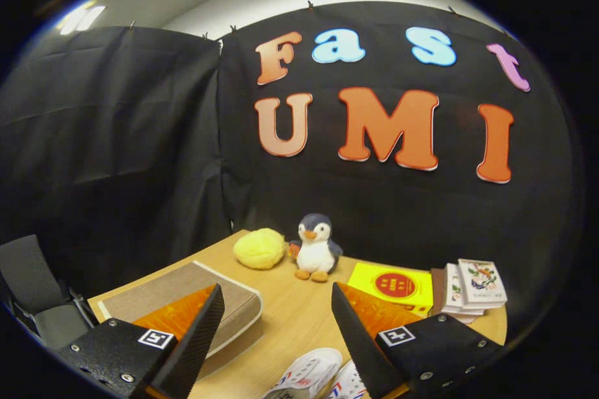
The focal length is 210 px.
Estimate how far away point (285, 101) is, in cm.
86.0
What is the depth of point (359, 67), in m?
0.625
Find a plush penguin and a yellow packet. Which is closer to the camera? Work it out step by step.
Plush penguin: pixel (315, 247), depth ~ 61.6 cm
Yellow packet: pixel (392, 286), depth ~ 47.3 cm
Comparison: 47.3 < 61.6
Closer to the camera: yellow packet
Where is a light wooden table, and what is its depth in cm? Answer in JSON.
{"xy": [296, 328], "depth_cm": 40.1}
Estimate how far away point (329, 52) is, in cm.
67.0
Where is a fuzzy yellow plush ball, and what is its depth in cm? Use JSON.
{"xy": [260, 247], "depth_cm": 64.1}
